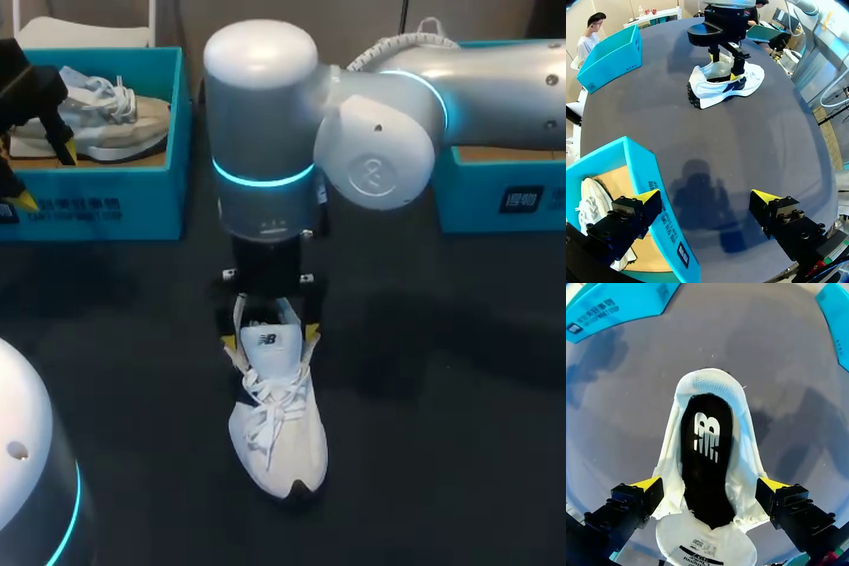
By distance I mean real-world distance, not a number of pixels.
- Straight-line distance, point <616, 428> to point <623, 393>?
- Approximately 2.5 inches.
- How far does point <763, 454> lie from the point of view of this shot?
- It's about 7.4 inches away.
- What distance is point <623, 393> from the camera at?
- Roughly 7.6 inches.
